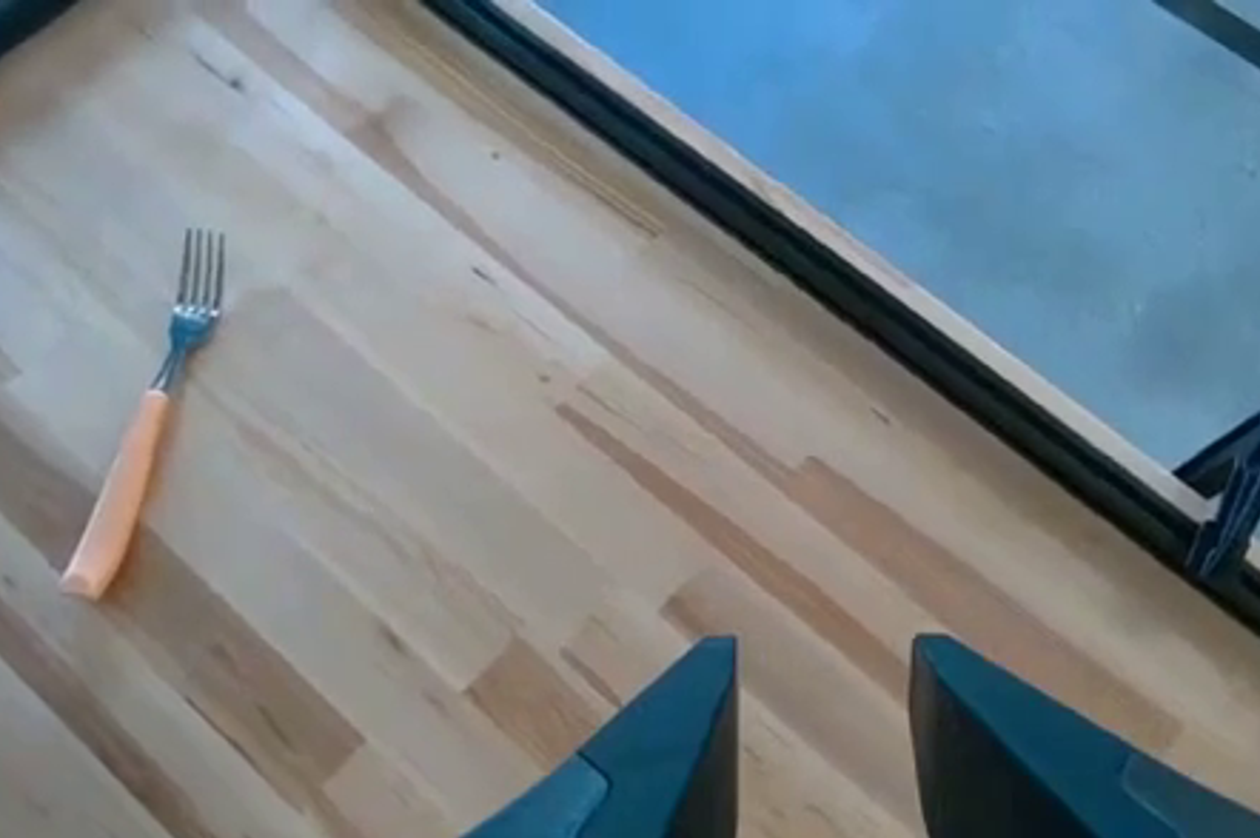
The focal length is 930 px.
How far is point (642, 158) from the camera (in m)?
0.541
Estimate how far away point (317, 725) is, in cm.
44.4
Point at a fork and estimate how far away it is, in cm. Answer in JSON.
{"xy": [109, 531], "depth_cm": 45.9}
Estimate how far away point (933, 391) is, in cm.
50.9
